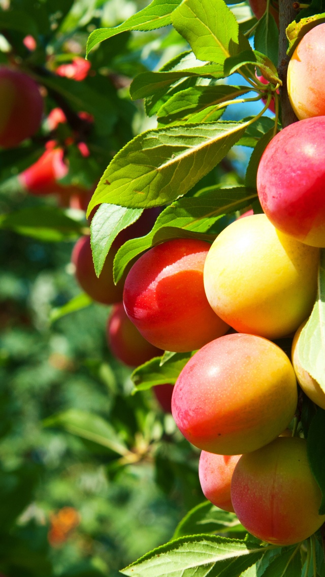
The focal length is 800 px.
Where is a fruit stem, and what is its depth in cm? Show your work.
Pixel: (277, 113)
Edge pixels: (274, 135), (275, 92)
Apparent size = √((275 − 274)² + (135 − 92)²) = 43 px
Actual size ≈ 1.5 cm
Distance from the camera = focal length × actual size / apparent size = 800 × 1.5 / 43 = 27.9 cm
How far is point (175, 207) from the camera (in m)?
0.284
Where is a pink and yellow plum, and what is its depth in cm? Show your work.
Pixel: (235, 394)
Edge pixels: (184, 434), (286, 356)
Apparent size = √((286 − 184)² + (434 − 356)²) = 128 px
Actual size ≈ 4.0 cm
Distance from the camera = focal length × actual size / apparent size = 800 × 4.0 / 128 = 25.0 cm
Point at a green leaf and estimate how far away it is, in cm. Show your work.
Pixel: (164, 164)
Edge pixels: (89, 203), (245, 124)
Apparent size = √((245 − 89)² + (203 − 124)²) = 175 px
Actual size ≈ 5.9 cm
Distance from the camera = focal length × actual size / apparent size = 800 × 5.9 / 175 = 27.0 cm
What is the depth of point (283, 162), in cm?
24.3
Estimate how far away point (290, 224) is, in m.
0.243
